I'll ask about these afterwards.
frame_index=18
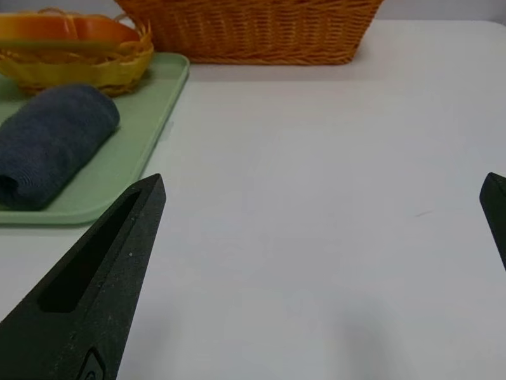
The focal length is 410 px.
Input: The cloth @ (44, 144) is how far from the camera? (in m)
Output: 0.276
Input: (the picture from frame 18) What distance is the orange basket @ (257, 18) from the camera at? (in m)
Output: 0.418
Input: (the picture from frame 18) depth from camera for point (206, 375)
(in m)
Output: 0.189
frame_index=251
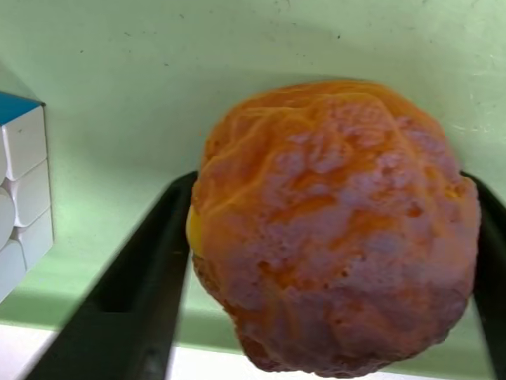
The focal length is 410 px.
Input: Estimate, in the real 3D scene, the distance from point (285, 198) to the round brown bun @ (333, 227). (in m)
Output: 0.010
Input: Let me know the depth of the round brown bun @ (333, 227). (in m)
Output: 0.071
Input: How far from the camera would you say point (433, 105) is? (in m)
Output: 0.107
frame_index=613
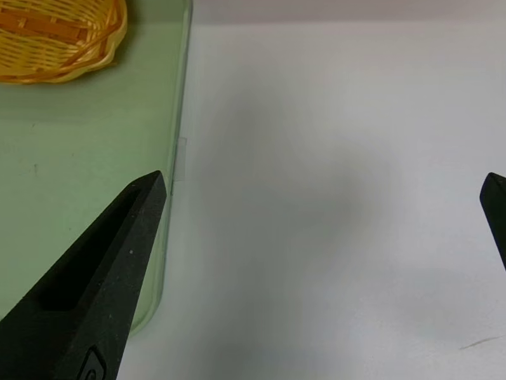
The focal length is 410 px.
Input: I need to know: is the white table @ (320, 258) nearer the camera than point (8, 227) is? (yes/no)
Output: Yes.
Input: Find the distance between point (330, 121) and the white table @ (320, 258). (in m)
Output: 0.091
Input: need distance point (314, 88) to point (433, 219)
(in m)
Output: 0.117
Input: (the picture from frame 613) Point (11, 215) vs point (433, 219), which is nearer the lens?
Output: point (433, 219)
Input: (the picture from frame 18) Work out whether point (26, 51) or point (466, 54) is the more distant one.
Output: point (466, 54)
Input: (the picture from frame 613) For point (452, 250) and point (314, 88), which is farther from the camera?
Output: point (314, 88)
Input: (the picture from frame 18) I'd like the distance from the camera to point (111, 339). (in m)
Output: 0.083
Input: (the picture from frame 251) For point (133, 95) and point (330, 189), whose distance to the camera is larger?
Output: point (133, 95)
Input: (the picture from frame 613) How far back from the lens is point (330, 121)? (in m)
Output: 0.274
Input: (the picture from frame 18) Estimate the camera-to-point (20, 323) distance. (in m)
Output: 0.071
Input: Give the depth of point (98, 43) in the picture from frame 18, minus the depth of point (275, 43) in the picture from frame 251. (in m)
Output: 0.252
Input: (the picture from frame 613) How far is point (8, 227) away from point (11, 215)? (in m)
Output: 0.008
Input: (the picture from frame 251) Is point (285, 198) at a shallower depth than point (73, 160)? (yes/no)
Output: Yes.
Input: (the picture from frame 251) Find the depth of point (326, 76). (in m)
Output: 0.109
